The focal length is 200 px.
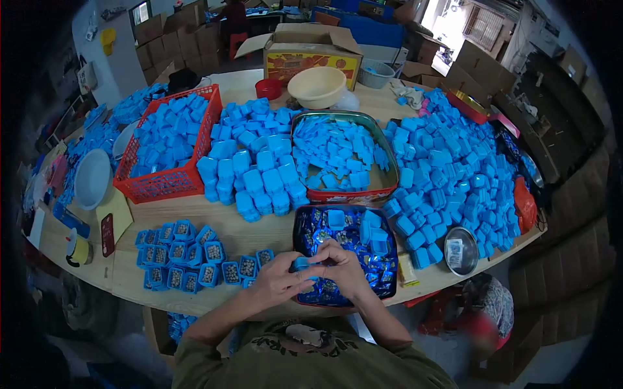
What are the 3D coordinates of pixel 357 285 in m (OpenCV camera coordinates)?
(0.067, 0.149, 0.318)

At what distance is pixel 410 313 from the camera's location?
3.684 ft

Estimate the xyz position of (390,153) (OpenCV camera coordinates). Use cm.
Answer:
(24.5, -15.9, 63.7)

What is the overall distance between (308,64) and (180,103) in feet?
1.905

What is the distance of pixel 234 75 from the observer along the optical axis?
87.3cm

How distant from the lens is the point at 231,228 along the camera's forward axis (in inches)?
20.65

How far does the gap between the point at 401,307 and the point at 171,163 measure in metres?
1.478

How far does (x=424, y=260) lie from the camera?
1.607ft

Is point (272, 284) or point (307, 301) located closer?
point (272, 284)

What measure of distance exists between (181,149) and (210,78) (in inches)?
22.73

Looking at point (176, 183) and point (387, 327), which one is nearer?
point (387, 327)

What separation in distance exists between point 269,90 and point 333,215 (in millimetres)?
704

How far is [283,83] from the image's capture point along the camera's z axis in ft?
2.710

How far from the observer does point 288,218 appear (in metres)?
0.553

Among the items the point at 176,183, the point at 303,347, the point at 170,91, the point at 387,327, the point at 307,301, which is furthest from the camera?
the point at 170,91

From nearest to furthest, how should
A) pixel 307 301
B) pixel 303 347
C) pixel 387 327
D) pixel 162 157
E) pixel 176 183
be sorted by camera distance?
pixel 303 347 < pixel 387 327 < pixel 307 301 < pixel 176 183 < pixel 162 157

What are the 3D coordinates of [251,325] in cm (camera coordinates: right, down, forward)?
(-17.0, 32.0, 41.1)

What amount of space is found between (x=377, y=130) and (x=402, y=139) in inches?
4.12

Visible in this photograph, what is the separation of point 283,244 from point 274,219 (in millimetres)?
78

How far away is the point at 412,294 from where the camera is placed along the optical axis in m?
0.473

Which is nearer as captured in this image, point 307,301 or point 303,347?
point 303,347

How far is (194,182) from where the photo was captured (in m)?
0.521

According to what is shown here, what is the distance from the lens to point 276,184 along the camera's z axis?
451 millimetres
